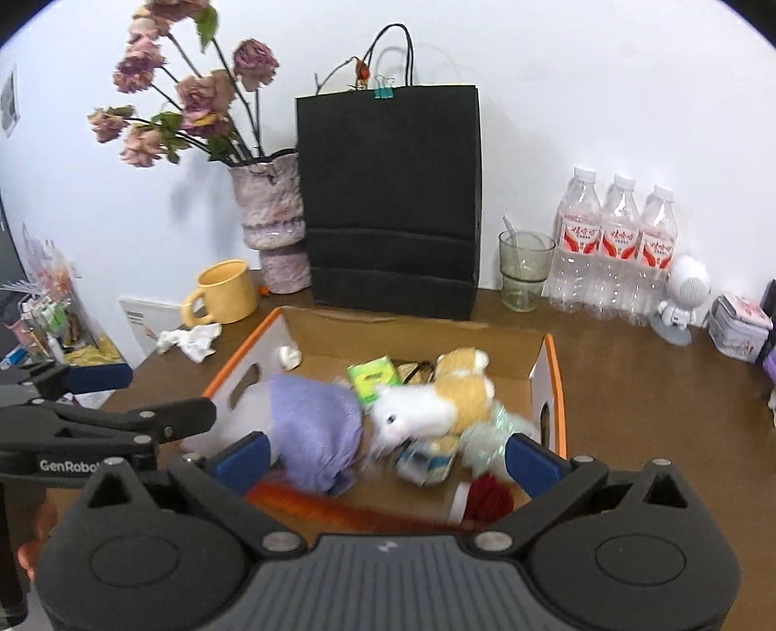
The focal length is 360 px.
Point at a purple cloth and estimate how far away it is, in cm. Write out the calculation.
Position in the image: (316, 419)
Edges: (272, 433), (361, 433)
Size in pixels = 361 - 272 = 89 px
True size ~ 8.6 cm
Depth = focal length * true size / size in pixels = 360 * 8.6 / 89 = 34.8 cm
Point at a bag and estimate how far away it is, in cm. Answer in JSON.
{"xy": [392, 172], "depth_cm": 42.9}
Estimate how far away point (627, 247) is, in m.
0.422
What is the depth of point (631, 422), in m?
0.347
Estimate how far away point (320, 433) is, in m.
0.319
